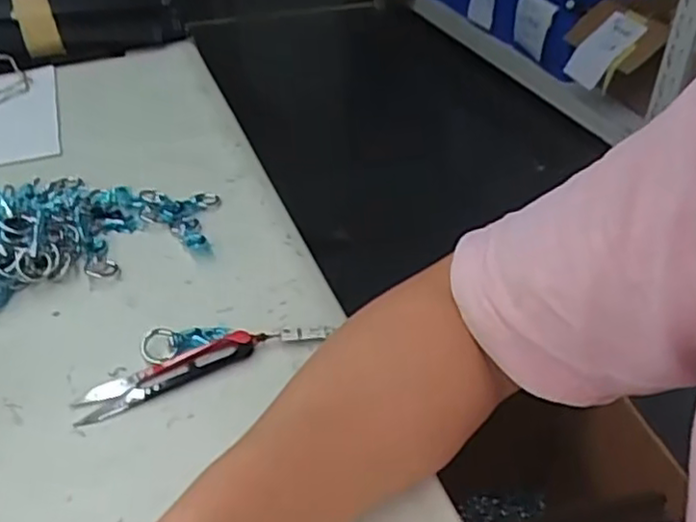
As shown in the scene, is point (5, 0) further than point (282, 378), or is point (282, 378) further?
point (5, 0)

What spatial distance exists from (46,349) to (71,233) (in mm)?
108

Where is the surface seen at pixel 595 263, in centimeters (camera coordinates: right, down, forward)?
(10.4, 0.1, 29.4)

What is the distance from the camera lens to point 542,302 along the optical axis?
1.014 feet

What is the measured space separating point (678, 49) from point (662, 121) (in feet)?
6.603

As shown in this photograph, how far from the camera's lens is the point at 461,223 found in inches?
87.88

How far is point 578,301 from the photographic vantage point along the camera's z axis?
0.977ft

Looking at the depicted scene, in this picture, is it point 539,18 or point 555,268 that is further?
point 539,18

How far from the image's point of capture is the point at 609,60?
2257 millimetres

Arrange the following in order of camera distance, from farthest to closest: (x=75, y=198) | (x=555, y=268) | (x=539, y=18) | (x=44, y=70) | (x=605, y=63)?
(x=539, y=18) → (x=605, y=63) → (x=44, y=70) → (x=75, y=198) → (x=555, y=268)

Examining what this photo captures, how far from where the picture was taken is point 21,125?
2.314ft

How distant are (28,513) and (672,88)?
212.6 centimetres

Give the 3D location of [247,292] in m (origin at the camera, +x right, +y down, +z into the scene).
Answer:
(-0.067, 0.021, 0.462)

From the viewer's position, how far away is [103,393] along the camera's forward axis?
0.397 metres

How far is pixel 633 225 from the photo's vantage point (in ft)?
0.907

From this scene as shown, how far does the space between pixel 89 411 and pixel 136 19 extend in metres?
0.585

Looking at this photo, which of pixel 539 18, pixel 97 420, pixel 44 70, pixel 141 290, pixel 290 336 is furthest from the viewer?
pixel 539 18

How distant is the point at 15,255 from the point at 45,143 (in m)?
0.233

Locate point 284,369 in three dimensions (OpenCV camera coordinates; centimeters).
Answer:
(-3.7, 6.3, 40.3)

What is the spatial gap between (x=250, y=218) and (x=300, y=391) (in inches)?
9.88

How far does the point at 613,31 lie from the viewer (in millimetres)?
2263

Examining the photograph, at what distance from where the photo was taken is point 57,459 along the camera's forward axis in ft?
1.183
